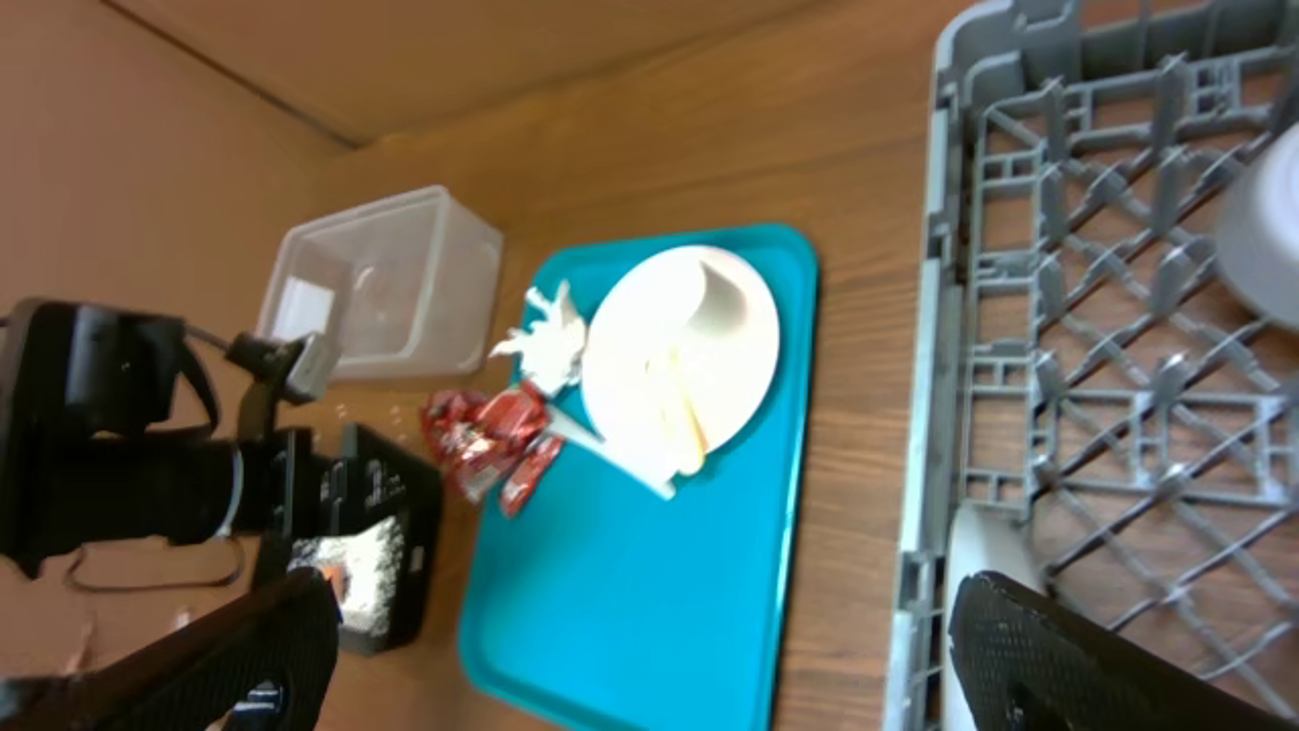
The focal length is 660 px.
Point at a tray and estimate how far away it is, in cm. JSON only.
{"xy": [624, 616], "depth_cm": 52.3}
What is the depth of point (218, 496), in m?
0.376
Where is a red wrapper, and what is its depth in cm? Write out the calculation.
Location: (490, 439)
Edges: (431, 400), (545, 470)
Size in pixels = √((545 - 431)² + (470 - 400)²) = 134 px
Real size ≈ 12.4 cm
Depth = focal length × real size / size in pixels = 660 × 12.4 / 134 = 61.1 cm
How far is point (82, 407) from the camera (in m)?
0.326
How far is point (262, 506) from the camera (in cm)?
39.4
